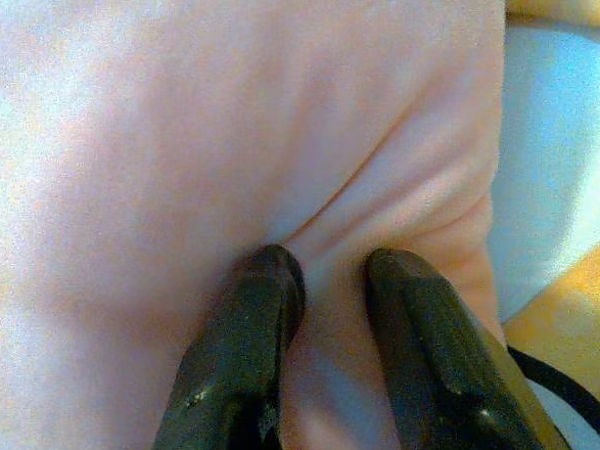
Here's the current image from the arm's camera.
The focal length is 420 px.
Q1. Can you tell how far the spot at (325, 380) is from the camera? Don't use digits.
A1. four inches

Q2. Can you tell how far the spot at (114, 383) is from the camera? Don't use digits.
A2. three inches

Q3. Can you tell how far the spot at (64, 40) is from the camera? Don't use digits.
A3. three inches

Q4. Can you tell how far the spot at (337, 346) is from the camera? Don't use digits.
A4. four inches

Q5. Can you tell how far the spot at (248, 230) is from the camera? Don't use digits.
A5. four inches

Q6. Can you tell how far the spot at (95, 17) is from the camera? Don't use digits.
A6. three inches

